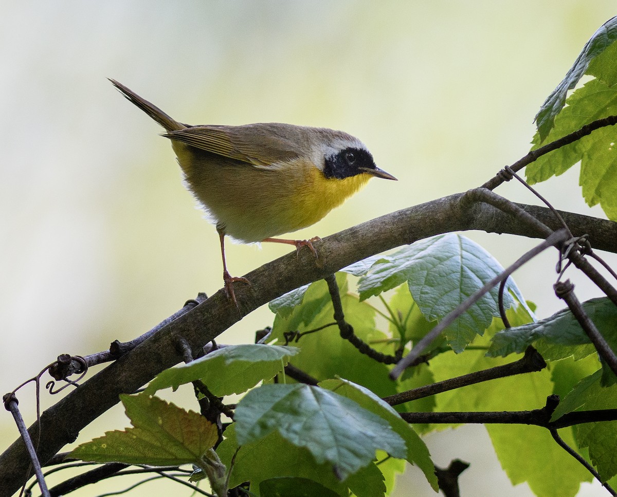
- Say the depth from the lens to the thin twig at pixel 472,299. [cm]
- 29.9 cm
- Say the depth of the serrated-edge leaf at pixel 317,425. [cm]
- 30.5 cm
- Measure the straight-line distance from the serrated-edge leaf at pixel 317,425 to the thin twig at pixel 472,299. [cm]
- 7.2 cm
